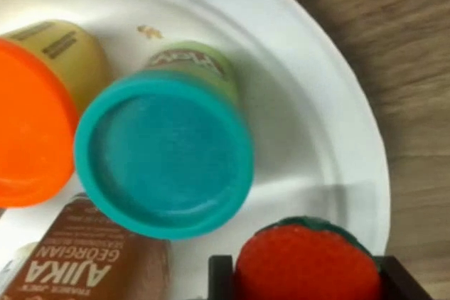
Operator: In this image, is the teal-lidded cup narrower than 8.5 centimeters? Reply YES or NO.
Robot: YES
